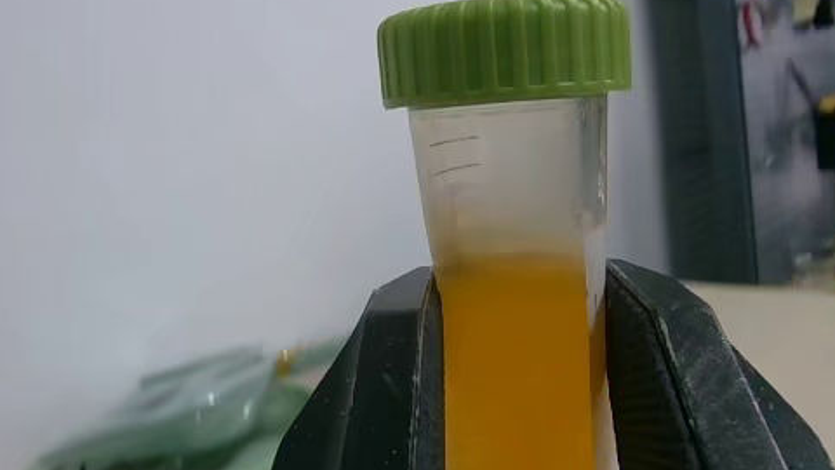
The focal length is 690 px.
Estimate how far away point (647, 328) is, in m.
0.077
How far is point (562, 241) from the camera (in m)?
0.085
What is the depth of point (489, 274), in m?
0.088
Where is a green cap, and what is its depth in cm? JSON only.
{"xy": [501, 49], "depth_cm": 7.7}
